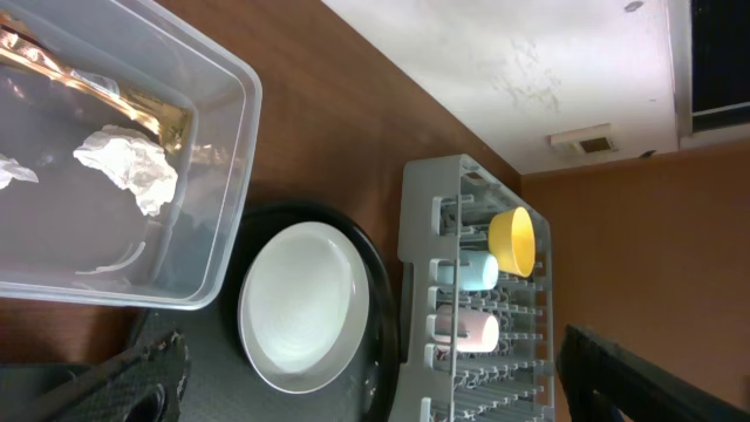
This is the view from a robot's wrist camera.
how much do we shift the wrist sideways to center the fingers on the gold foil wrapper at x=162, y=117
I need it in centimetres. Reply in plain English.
The left/right displacement of the gold foil wrapper at x=162, y=117 relative to the tool tip is 17.5 cm left.

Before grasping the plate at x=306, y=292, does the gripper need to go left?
Yep.

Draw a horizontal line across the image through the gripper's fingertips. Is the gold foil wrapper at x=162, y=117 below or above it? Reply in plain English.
The gold foil wrapper at x=162, y=117 appears above the gripper's fingertips in the image.

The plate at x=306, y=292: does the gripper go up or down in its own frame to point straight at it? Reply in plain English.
To aim directly at the plate at x=306, y=292, the end effector must shift, in its own frame, down.

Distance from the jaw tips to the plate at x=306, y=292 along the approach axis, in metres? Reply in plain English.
The approach depth from the fingertips to the plate at x=306, y=292 is about 0.290 m.

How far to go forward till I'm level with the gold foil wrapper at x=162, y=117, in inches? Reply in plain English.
Along the tool axis, the gold foil wrapper at x=162, y=117 sits beyond the tool tip by 9.5 in.

